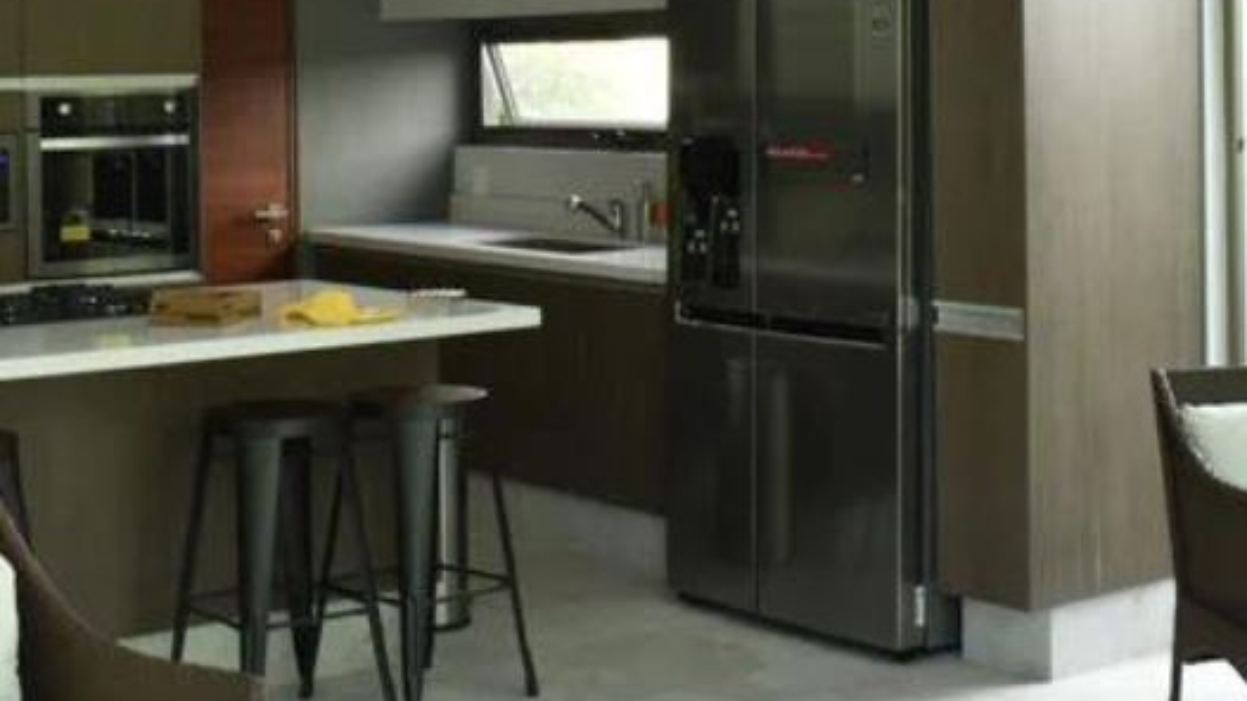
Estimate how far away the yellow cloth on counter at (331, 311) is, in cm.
523.8
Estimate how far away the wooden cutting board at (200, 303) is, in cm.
523.4
